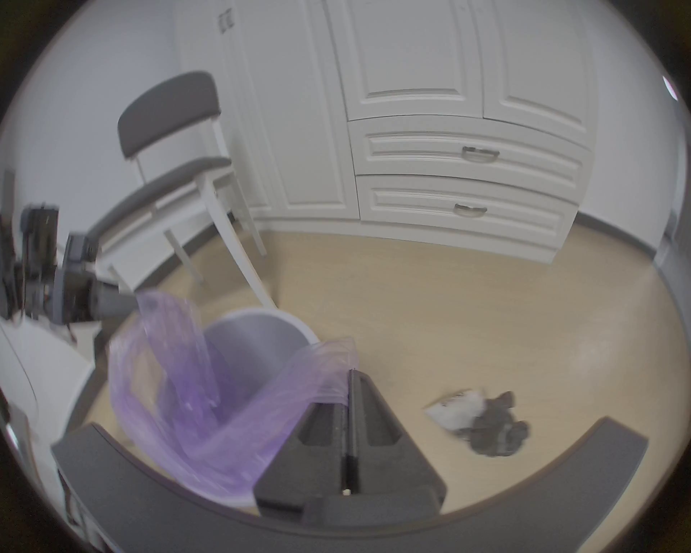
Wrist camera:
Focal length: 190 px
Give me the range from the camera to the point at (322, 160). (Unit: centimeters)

Around 60 cm

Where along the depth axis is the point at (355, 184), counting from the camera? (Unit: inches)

Around 25 in

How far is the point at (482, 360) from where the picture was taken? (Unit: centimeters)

Around 34 cm

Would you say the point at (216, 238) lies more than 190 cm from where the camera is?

No

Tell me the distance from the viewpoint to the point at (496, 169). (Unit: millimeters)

Around 402 mm

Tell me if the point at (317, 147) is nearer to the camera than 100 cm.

Yes

